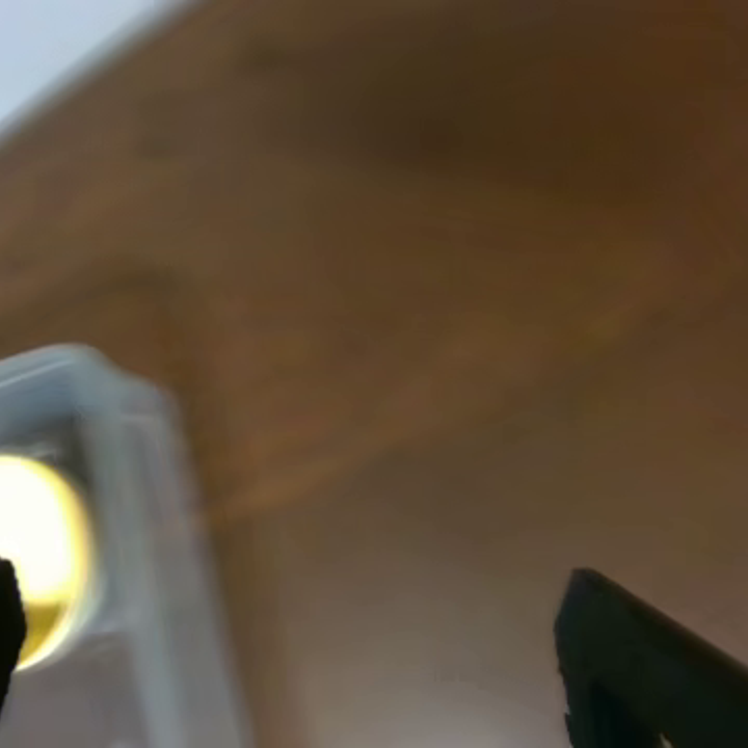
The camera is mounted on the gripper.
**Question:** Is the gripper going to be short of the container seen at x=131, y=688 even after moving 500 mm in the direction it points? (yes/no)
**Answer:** No

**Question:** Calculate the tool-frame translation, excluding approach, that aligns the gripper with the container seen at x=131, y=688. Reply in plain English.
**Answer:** The sideways and vertical offset from the gripper's axis to the container seen at x=131, y=688 is 91 mm left and 272 mm down.

